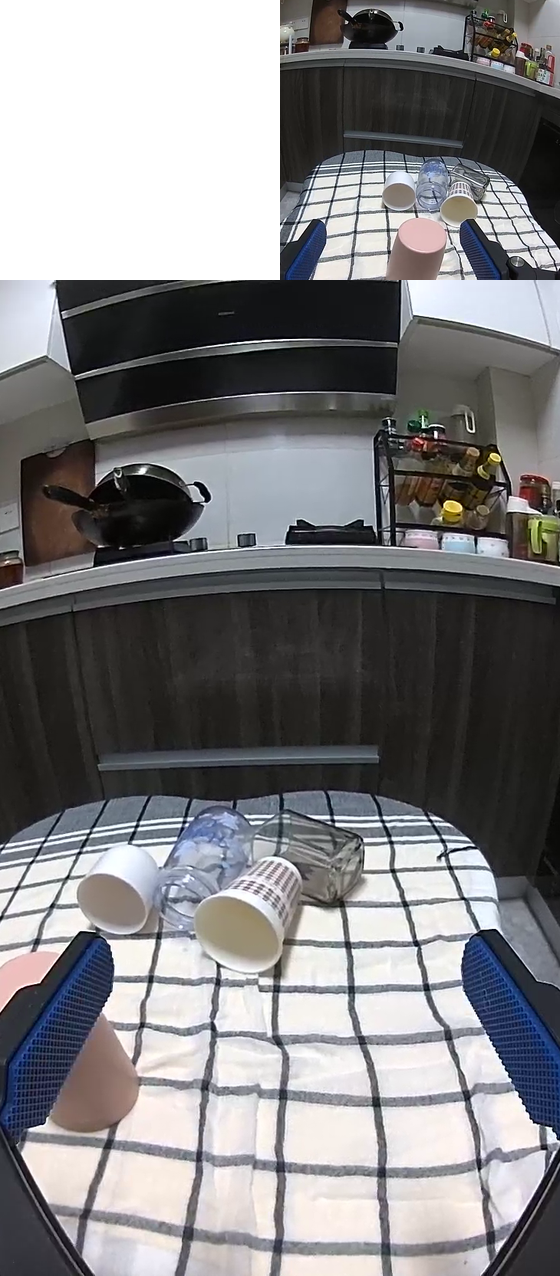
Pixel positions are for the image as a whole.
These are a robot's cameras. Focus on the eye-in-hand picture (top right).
The white cup located at (399, 190) is roughly 6.4 centimetres across.
A string stretched from the white cup located at (399, 190) to the pink cup located at (416, 260) would measure 19.9 centimetres.
The estimated depth of the white cup located at (399, 190) from the camera is 39.0 centimetres.
